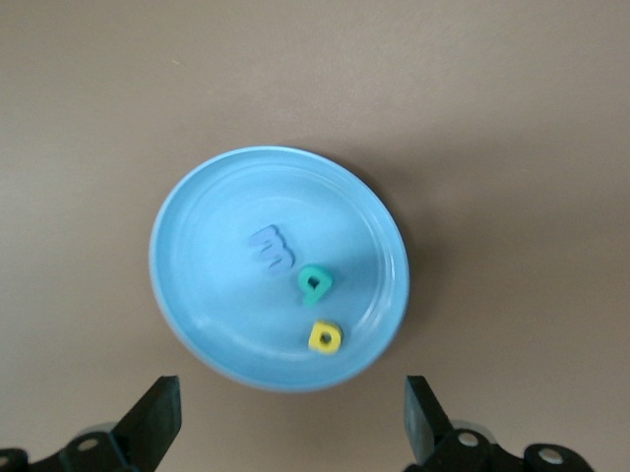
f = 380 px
I need the approach-axis distance from the fingertips to the blue plate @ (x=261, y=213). [centimeters] Tell me briefly.
Approximately 13.3 cm.
Give me the in-plane correction for aiming the gripper at the blue plate. [centimeters] Tell me briefly.
3.3 cm to the left and 7.1 cm up, roughly.
